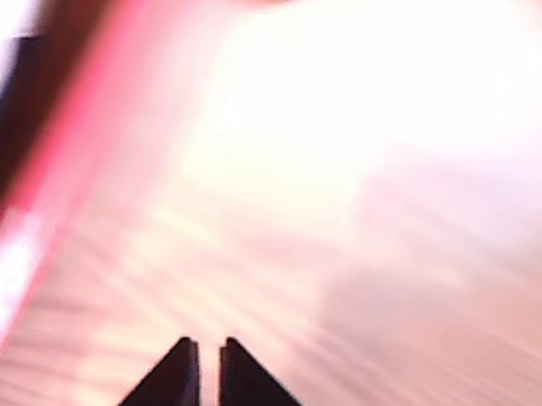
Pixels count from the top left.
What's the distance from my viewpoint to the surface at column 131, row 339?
29.4 centimetres.

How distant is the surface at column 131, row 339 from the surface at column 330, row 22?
13.3 centimetres.

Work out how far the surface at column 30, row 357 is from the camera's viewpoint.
28.8 centimetres.

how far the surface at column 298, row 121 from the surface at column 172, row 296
7.6 centimetres.

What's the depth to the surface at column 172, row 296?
29.9 centimetres.

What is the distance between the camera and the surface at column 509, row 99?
33.2 centimetres.

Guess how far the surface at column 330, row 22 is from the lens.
32.5 centimetres.

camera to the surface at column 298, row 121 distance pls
31.7 centimetres.

